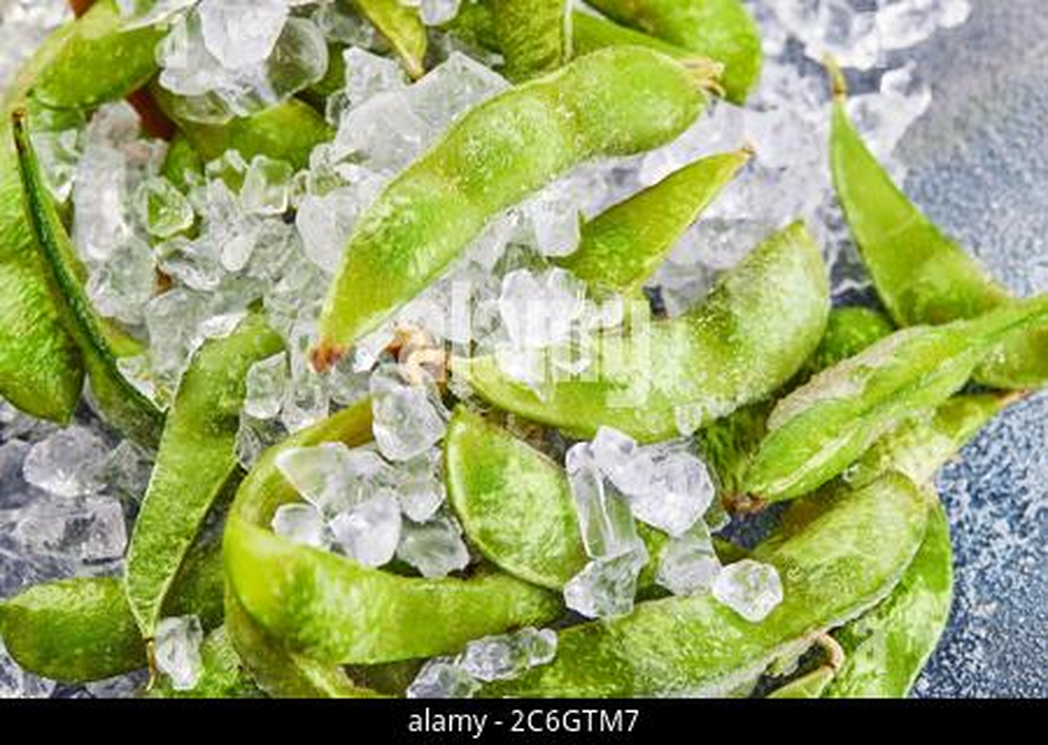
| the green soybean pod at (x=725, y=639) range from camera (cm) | 32.4 |
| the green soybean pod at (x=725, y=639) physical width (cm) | 1.3 |
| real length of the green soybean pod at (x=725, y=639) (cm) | 5.6 |
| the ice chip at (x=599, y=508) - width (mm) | 6 |
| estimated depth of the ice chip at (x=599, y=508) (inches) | 13.0 |
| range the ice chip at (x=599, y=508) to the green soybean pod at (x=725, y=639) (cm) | 2.2 |
